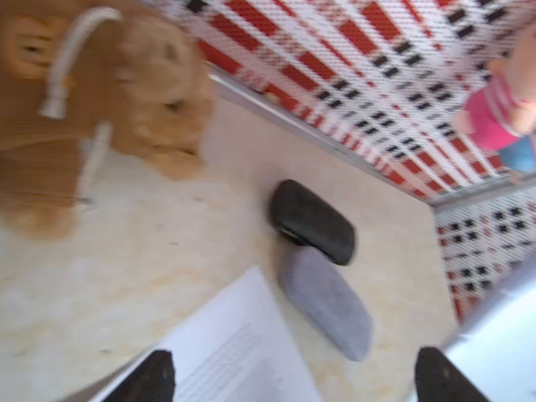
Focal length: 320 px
Query: With respect to the picture, does the black case located at 305,219 head down or up to reach the grey case located at 314,286?
Result: Down
Query: Would you say the grey case located at 314,286 is narrower than 3 cm? True or false?
Result: False
Query: Is the black case located at 305,219 under 10 cm across? True or false?
Result: True
